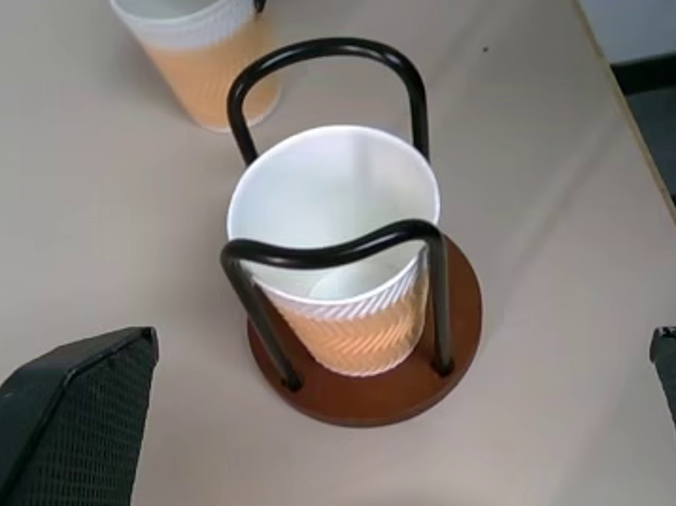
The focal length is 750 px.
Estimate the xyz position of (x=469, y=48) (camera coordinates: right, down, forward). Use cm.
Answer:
(7.1, -11.0, 41.0)

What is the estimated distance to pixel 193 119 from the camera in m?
0.404

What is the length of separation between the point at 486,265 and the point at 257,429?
0.409 feet

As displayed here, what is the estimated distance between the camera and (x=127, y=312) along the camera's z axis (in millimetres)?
350

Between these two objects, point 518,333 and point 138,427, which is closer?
point 138,427

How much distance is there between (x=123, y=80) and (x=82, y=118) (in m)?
0.032

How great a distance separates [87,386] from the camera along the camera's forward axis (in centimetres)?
7.9

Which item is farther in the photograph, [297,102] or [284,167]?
[297,102]

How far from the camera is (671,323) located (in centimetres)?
31.0

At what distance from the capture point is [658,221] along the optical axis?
0.337 meters

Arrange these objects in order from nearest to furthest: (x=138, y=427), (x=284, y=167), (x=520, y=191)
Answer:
1. (x=138, y=427)
2. (x=284, y=167)
3. (x=520, y=191)

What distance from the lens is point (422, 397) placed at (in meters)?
0.303

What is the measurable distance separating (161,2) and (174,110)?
6.4cm

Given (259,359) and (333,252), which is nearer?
(333,252)

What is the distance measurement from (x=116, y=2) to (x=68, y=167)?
108 mm

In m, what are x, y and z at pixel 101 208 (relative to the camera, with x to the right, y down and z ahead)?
(-0.123, -0.023, 0.386)

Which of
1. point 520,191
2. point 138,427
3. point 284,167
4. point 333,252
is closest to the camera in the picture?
point 138,427

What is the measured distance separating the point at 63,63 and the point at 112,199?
117mm

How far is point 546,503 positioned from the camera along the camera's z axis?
0.920 feet

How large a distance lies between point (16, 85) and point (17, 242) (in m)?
0.118

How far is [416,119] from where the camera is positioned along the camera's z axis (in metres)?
0.269

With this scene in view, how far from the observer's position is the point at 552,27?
0.411 m

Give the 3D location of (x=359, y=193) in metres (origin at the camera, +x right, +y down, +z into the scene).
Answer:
(0.008, -0.022, 0.285)
